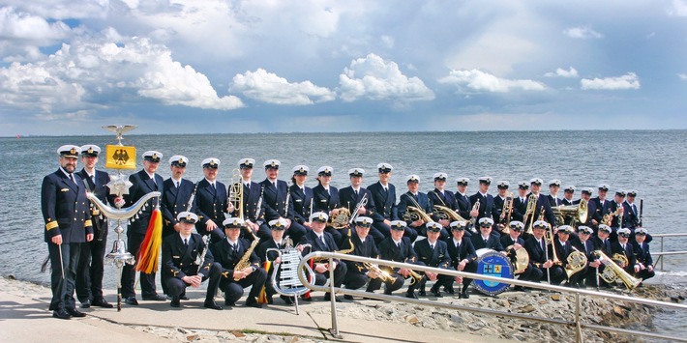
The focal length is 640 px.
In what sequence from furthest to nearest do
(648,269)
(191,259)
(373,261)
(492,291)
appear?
1. (648,269)
2. (492,291)
3. (191,259)
4. (373,261)

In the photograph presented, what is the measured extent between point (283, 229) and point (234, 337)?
7.84ft

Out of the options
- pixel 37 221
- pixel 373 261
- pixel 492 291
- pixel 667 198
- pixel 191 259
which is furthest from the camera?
pixel 667 198

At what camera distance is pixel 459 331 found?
9109mm

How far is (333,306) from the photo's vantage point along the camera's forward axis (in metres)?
7.49

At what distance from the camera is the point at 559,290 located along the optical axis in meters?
6.79

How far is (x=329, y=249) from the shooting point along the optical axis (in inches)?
383

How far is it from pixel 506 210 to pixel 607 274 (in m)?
2.24

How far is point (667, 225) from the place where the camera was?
21906 millimetres

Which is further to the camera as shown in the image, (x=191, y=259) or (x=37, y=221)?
(x=37, y=221)

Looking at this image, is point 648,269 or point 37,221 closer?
point 648,269

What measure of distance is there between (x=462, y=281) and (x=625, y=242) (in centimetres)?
422

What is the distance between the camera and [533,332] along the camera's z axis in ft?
31.9

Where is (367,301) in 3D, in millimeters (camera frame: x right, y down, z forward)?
(356, 1960, 9578)

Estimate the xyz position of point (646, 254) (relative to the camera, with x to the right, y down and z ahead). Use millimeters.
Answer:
(6067, 1664, 12766)

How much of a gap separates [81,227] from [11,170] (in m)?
52.2

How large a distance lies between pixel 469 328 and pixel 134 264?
485cm

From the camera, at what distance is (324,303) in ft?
29.9

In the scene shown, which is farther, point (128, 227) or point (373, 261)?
point (128, 227)

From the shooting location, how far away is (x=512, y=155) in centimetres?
7162

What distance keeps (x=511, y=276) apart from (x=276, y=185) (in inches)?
162

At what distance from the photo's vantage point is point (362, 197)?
11.2 meters

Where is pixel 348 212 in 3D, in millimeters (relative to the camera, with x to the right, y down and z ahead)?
(90, 685, 10766)
